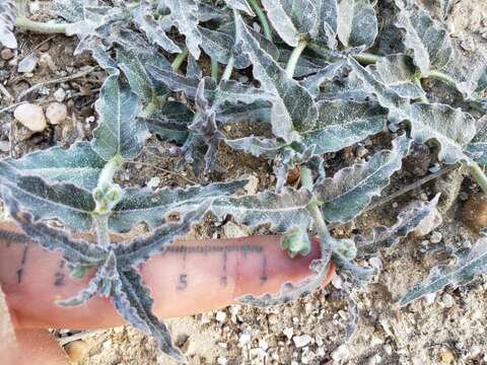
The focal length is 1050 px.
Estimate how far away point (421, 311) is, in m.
0.293
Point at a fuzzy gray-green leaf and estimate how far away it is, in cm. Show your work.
Pixel: (164, 203)
Edge pixels: (110, 217), (247, 181)
Apparent size = sqrt((247 - 110)**2 + (217 - 181)**2) = 142 px
Real size ~ 3.5 cm
Depth = focal length * real size / apparent size = 1050 * 3.5 / 142 = 25.9 cm
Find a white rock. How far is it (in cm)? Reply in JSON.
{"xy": [30, 117], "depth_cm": 30.0}
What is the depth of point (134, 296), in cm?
24.2
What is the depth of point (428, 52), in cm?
29.2
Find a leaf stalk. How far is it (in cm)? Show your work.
Pixel: (295, 58)
Edge pixels: (287, 75), (303, 40)
Apparent size = sqrt((303 - 287)**2 + (75 - 40)**2) = 38 px
Real size ~ 1.1 cm
Depth = focal length * real size / apparent size = 1050 * 1.1 / 38 = 30.4 cm
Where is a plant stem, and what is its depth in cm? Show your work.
Pixel: (316, 211)
Edge pixels: (302, 166), (327, 249)
Apparent size = sqrt((327 - 302)**2 + (249 - 166)**2) = 87 px
Real size ~ 2.1 cm
Depth = focal length * real size / apparent size = 1050 * 2.1 / 87 = 25.3 cm
